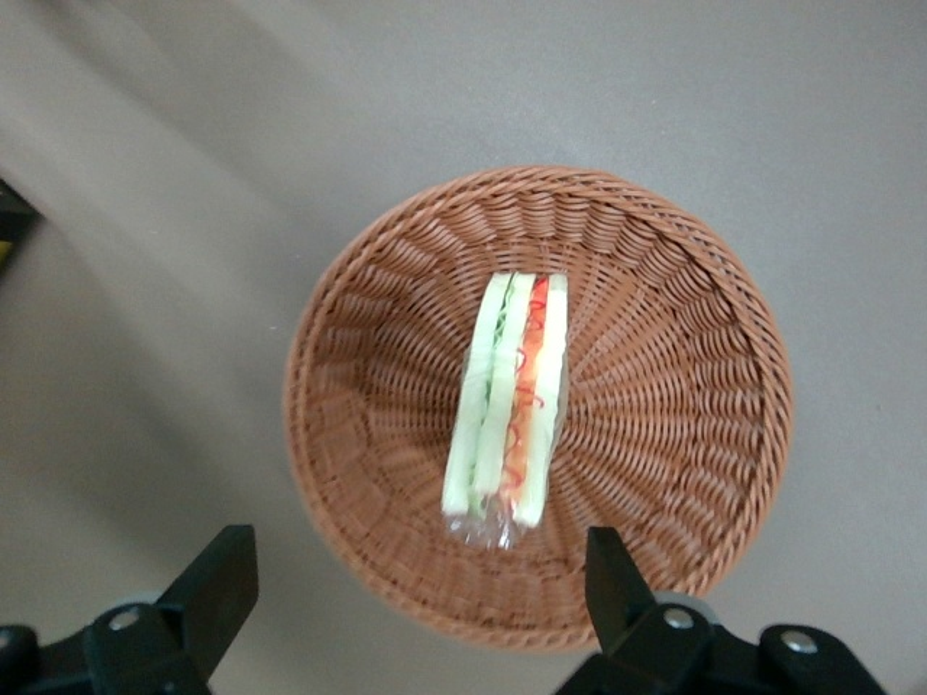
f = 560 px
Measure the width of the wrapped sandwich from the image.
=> Probably around 51 mm.
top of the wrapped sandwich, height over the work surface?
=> Its top is 132 mm up.
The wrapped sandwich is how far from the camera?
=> It's 280 mm away.
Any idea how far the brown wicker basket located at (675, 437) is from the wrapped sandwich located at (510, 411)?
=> approx 139 mm
